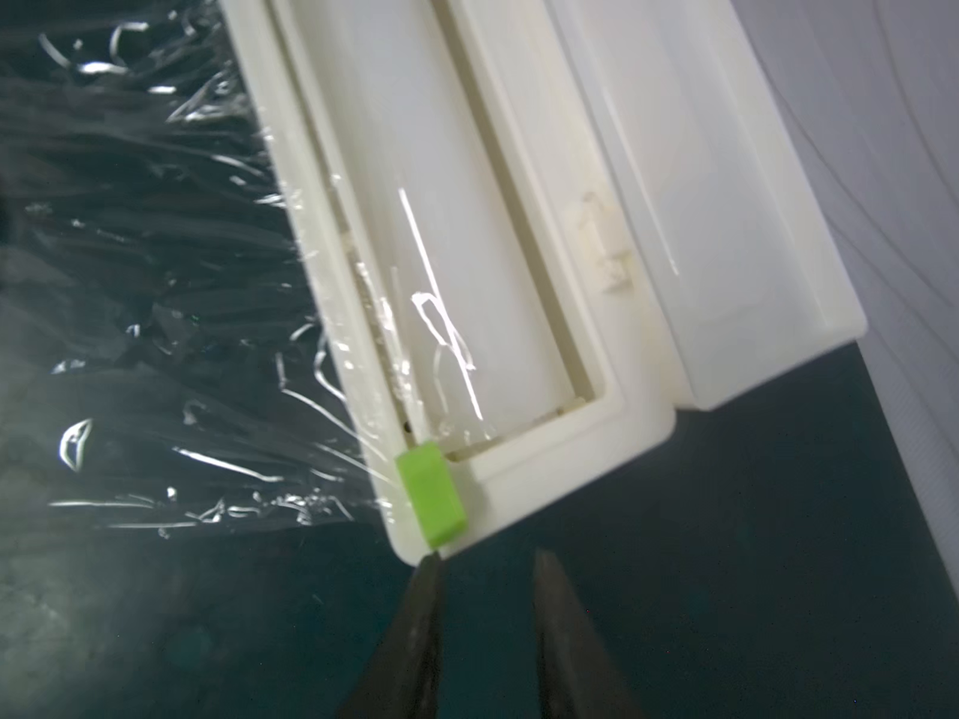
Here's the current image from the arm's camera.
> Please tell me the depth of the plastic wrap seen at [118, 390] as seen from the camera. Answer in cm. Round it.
16 cm
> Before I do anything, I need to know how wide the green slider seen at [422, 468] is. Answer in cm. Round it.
1 cm
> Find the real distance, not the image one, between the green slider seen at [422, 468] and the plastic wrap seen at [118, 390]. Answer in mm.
137 mm
